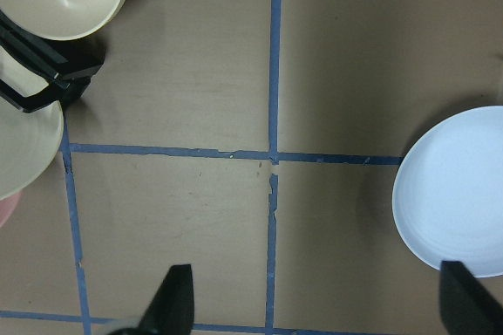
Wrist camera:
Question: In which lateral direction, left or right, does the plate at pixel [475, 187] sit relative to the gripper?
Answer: right

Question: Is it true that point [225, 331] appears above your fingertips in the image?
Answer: no

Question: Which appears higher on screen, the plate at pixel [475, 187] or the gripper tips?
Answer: the plate at pixel [475, 187]

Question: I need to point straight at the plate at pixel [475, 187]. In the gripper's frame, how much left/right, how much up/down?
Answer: 0.207 m right / 0.042 m down

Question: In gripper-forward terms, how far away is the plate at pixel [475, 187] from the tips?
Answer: about 0.292 m

